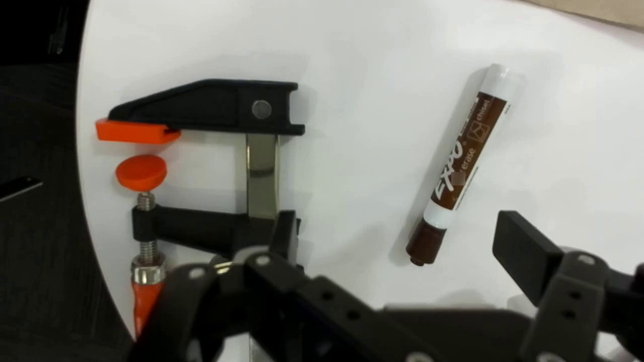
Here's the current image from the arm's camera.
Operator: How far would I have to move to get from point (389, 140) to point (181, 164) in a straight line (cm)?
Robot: 11.9
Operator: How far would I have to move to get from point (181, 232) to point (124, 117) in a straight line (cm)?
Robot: 6.9
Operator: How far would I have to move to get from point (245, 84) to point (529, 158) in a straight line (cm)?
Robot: 16.0
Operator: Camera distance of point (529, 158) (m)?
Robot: 0.208
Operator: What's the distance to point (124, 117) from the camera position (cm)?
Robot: 18.9
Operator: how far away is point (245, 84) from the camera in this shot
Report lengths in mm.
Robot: 180
